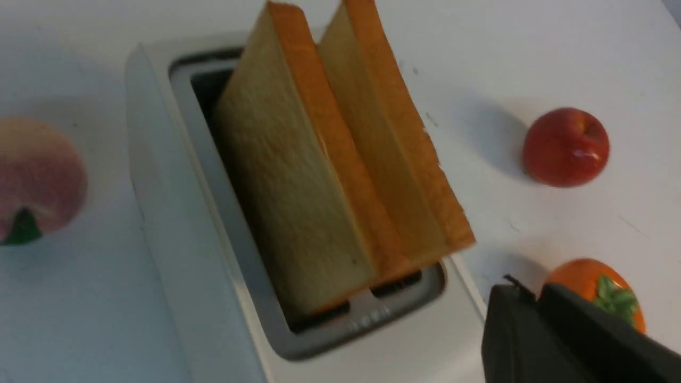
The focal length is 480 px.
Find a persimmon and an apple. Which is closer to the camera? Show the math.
Persimmon: at (579, 271), depth ≈ 40.6 cm
Apple: at (566, 147), depth ≈ 46.0 cm
Compare the depths: 40.6 < 46.0
Closer: persimmon
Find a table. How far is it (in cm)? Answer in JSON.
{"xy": [80, 318], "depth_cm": 32.0}
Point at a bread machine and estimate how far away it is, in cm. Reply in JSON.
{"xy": [175, 240], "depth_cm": 26.0}
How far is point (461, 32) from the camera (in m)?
0.590
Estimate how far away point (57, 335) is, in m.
0.312
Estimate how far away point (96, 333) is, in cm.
32.0
